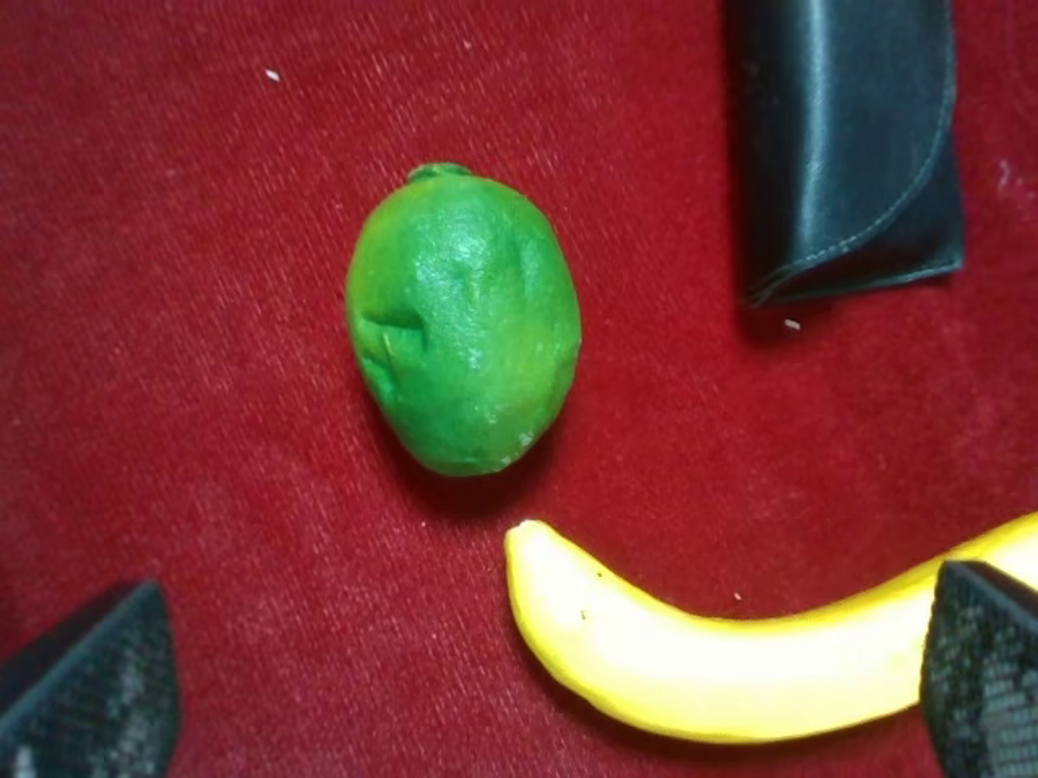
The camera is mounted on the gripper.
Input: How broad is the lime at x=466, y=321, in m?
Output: 0.060 m
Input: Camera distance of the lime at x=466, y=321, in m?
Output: 0.239 m
